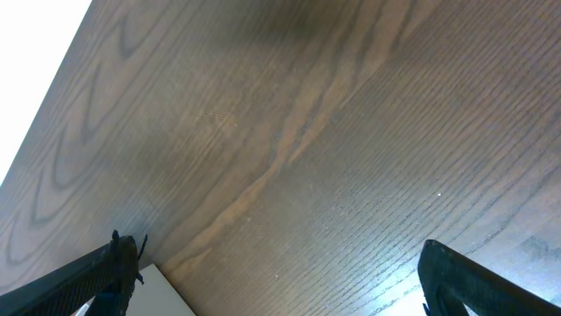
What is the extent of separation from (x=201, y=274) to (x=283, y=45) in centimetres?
28.0

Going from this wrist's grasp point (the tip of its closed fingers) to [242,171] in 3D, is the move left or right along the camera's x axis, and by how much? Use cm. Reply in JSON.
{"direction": "left", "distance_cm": 3.9}

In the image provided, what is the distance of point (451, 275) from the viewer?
0.257 feet

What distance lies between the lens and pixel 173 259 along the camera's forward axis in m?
0.36

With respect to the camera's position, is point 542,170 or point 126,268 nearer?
point 126,268

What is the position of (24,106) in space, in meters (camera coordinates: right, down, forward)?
(-0.385, -0.076, 0.427)

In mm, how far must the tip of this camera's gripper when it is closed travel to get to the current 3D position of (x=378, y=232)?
197

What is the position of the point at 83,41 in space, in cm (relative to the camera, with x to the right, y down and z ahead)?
(-26.9, -15.9, 39.0)

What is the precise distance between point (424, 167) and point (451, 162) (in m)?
0.02

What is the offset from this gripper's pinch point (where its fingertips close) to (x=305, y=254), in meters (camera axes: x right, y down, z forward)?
(0.029, 0.066, 0.198)

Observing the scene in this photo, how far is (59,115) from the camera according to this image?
16.63 inches

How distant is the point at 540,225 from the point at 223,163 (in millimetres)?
287

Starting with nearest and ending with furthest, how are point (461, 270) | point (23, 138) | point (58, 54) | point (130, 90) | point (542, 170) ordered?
1. point (461, 270)
2. point (542, 170)
3. point (130, 90)
4. point (58, 54)
5. point (23, 138)

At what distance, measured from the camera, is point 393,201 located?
0.26 metres

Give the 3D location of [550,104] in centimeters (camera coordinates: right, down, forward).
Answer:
(20.4, -3.9, 21.2)

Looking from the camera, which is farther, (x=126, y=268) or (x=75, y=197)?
(x=75, y=197)

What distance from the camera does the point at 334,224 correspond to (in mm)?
280

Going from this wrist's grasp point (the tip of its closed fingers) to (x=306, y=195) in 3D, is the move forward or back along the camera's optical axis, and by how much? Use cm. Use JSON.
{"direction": "forward", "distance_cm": 19.4}

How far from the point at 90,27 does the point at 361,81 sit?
369 mm

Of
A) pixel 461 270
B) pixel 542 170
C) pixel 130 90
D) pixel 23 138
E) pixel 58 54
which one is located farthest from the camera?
pixel 23 138

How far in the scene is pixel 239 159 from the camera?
1.028ft

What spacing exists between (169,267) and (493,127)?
379 millimetres

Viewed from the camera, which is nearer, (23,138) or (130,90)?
(130,90)

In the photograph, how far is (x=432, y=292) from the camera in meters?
0.09

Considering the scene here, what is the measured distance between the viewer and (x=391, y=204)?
25.9 cm

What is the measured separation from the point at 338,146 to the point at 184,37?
0.714 feet

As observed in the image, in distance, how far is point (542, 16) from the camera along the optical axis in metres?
0.21
